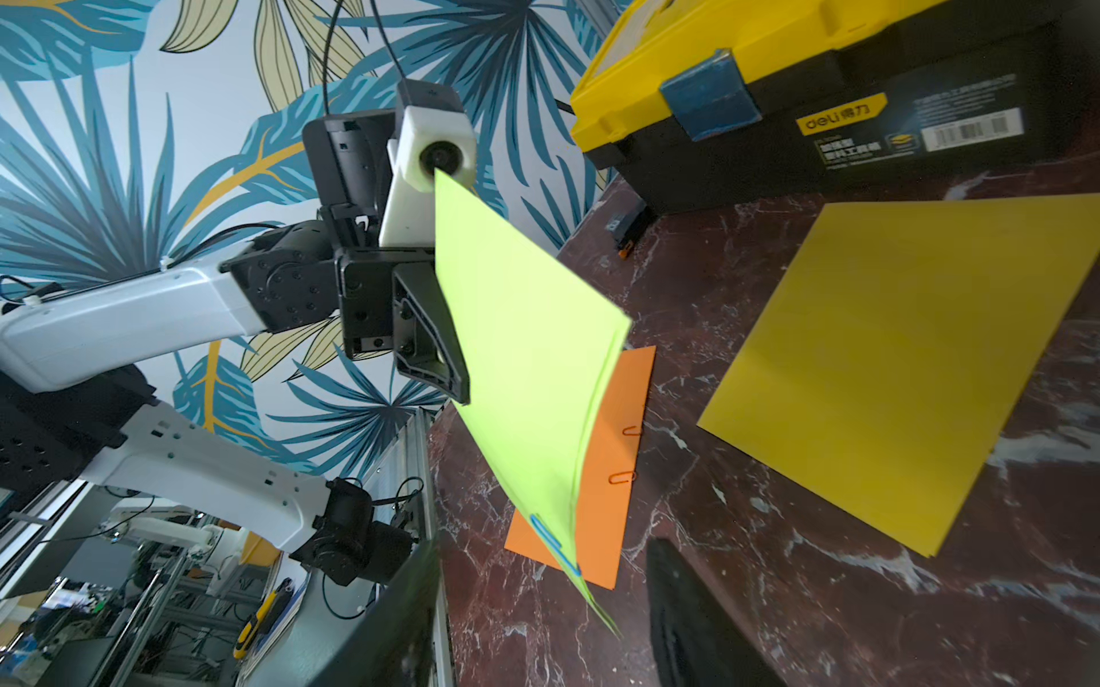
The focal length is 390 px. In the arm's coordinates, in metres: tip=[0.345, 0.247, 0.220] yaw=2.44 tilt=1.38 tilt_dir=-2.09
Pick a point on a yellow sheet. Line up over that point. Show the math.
Yellow sheet: pixel (892, 368)
Going straight down, the gripper lands: below the picture
Error right in the picture: about 0.115 m
Error up in the picture: about 0.132 m
Picture right, in the arm's axes = (cos(yaw), sin(yaw)) = (cos(2.44), sin(2.44)) = (-0.764, 0.645)
Picture up, in the arm's axes = (-sin(yaw), cos(yaw)) = (-0.645, -0.764)
Move = error right * picture right + error up * picture up = 0.115 * (-0.764, 0.645) + 0.132 * (-0.645, -0.764) = (-0.173, -0.027) m
Goal = tip + move = (0.345, 0.247) + (-0.173, -0.027) = (0.172, 0.220) m
Distance to move = sqrt((-0.173)^2 + (-0.027)^2) = 0.175 m
Already lined up (within 0.02 m)? 0.175 >= 0.02, so no
